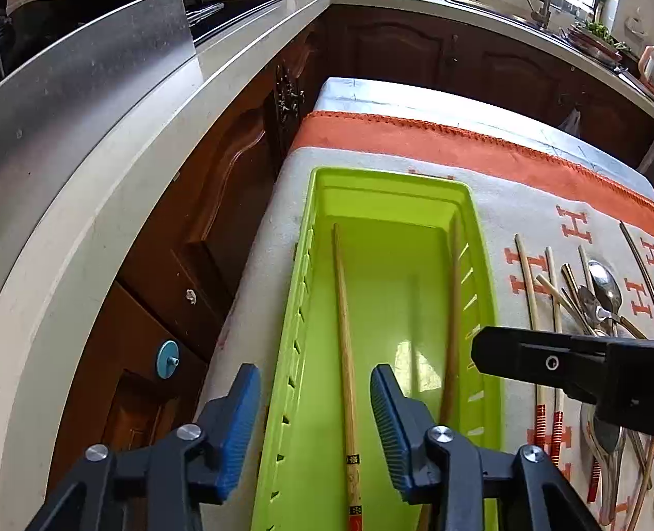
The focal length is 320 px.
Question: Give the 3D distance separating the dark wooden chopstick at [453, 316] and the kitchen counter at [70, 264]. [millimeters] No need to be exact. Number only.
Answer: 230

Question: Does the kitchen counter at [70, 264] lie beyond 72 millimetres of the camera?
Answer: Yes

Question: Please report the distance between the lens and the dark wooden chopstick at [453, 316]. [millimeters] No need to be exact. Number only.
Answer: 202

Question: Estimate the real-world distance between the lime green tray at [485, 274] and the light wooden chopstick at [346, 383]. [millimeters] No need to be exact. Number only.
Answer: 107

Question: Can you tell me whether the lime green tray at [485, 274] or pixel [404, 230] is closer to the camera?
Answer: lime green tray at [485, 274]

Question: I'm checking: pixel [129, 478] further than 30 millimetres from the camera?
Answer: Yes

